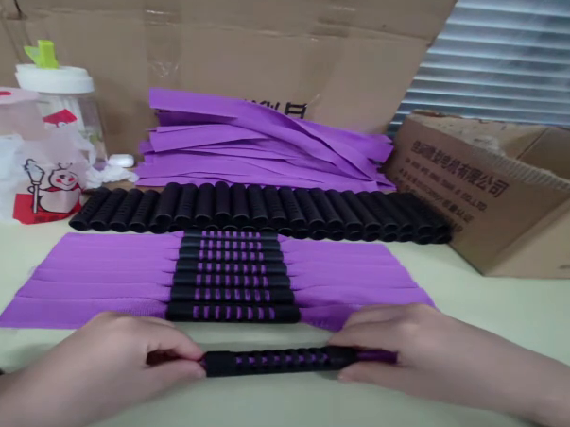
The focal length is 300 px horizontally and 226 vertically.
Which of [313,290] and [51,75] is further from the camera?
[51,75]

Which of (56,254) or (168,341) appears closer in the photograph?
(168,341)

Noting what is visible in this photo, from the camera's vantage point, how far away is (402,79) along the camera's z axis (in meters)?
0.56

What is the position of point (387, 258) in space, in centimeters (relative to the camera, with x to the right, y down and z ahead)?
(12.1, 7.6, 38.5)

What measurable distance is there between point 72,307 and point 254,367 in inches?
6.62

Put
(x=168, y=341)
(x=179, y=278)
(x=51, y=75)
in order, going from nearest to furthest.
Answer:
(x=168, y=341) → (x=179, y=278) → (x=51, y=75)

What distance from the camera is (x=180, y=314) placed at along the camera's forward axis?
0.23 meters

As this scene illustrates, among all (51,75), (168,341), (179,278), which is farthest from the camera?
(51,75)

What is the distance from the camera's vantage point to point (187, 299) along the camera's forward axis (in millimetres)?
242

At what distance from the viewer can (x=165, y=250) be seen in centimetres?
30.3

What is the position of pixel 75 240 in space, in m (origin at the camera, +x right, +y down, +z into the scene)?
(-0.243, 0.040, 0.307)

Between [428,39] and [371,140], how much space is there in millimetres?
174

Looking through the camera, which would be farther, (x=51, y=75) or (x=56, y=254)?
(x=51, y=75)

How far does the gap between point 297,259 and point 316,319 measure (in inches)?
3.84

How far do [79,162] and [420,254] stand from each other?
44.9cm

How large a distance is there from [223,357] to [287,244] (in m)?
0.19

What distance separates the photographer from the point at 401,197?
0.50m

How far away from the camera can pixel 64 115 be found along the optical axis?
35.1 cm

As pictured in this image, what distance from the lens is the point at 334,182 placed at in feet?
1.76

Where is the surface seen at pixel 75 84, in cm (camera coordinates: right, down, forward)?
(-26.7, -21.7, 37.7)

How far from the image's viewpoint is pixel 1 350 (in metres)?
0.17

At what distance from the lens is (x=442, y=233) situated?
0.44 metres

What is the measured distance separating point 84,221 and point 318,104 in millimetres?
447
